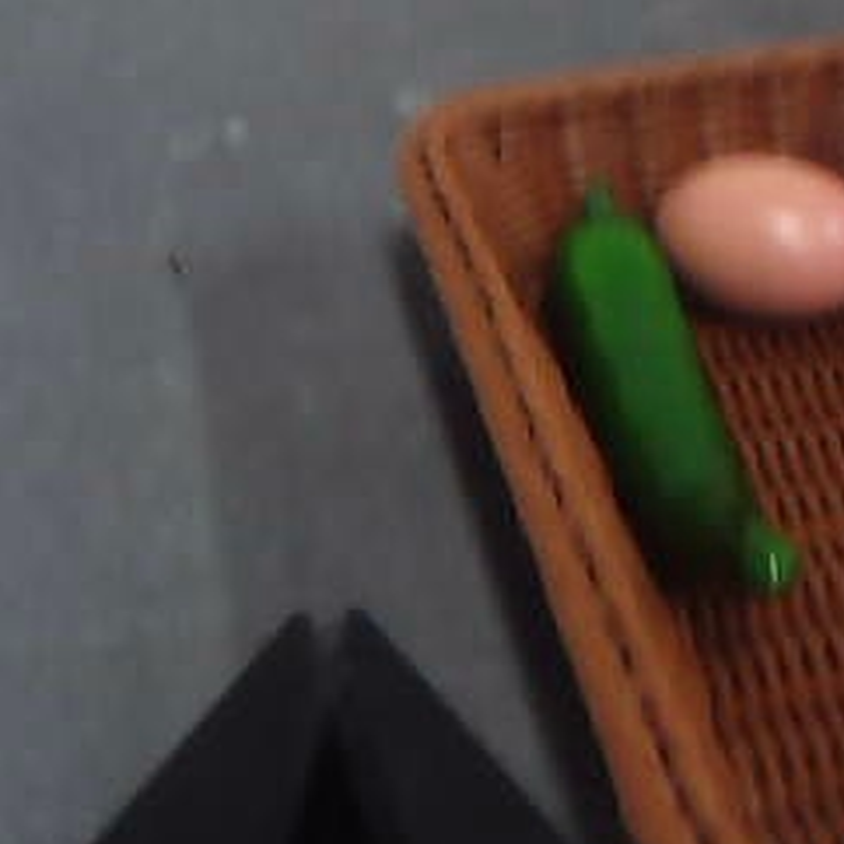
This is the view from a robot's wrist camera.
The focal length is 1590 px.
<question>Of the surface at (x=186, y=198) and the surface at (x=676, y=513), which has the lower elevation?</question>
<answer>The surface at (x=186, y=198).</answer>
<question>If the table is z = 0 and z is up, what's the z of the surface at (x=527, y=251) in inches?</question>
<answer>1.4 inches.</answer>
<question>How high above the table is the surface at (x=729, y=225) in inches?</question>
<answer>1.9 inches.</answer>
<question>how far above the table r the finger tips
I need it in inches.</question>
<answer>7.4 inches.</answer>
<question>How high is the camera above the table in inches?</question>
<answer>11.1 inches.</answer>
